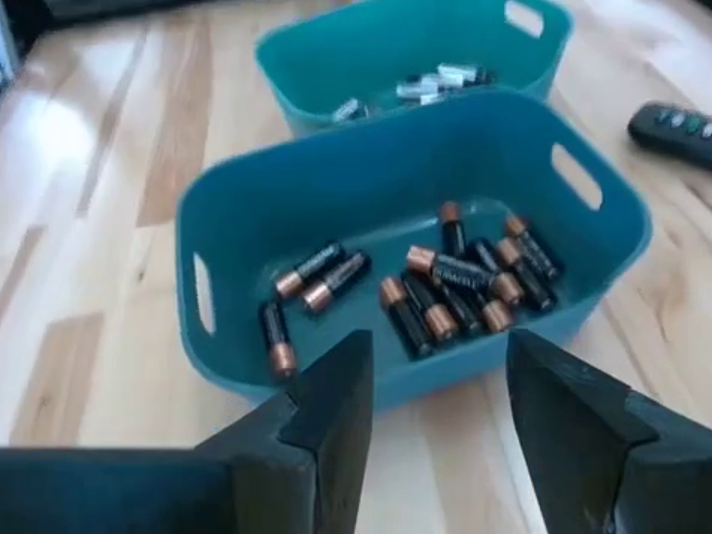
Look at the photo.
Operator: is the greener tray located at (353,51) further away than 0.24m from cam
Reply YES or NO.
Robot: YES
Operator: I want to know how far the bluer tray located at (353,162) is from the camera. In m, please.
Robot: The camera is 0.287m from the bluer tray located at (353,162).
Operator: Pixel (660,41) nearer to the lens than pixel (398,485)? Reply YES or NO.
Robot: NO
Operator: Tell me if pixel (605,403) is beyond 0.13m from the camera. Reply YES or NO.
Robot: NO
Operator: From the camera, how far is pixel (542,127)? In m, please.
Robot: That's 0.264m.
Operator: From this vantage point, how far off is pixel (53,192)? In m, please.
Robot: 0.419m, roughly.
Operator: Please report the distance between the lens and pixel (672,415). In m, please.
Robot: Somewhere near 0.063m.
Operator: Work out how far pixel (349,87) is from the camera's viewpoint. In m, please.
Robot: It's about 0.430m away.
